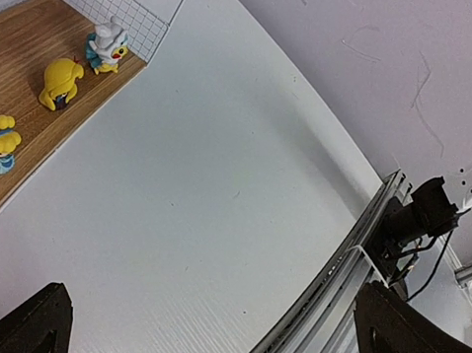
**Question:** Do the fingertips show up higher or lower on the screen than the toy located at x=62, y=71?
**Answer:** Lower

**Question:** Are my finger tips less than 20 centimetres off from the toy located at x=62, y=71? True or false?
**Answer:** False

